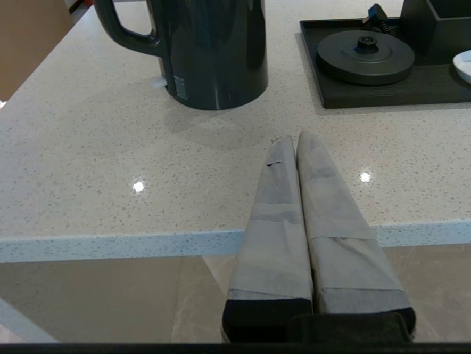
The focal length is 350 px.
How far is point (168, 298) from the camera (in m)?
1.07
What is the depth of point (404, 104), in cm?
44.6
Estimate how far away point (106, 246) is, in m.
0.32
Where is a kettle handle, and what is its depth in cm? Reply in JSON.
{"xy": [146, 43], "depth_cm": 36.6}
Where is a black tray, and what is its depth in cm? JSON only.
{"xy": [434, 85], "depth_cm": 46.8}
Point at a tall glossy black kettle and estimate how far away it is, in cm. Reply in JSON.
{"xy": [205, 38], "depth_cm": 36.7}
